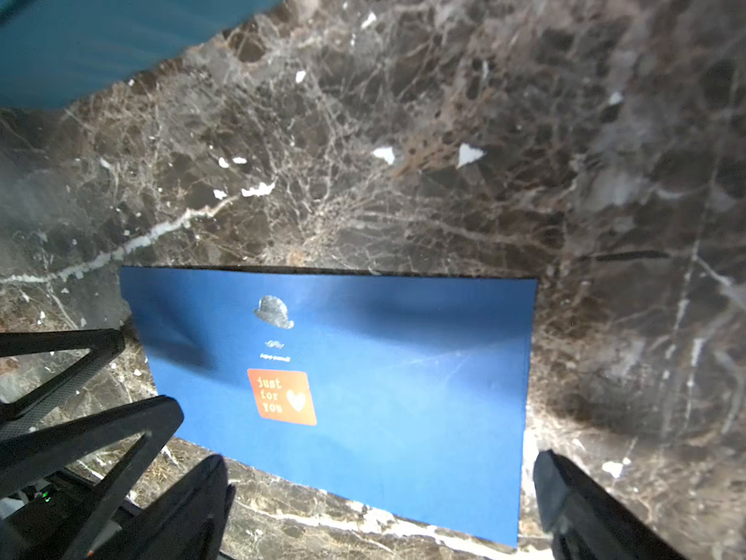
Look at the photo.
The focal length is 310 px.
left/right + up/down from the tool axis to the navy envelope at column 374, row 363
Report lengths in mm. A rough figure will do.
Answer:
4 mm left; 1 mm up
How far is the navy envelope from me, looking through this camera?
1) 262 mm
2) 134 mm
Answer:
2) 134 mm
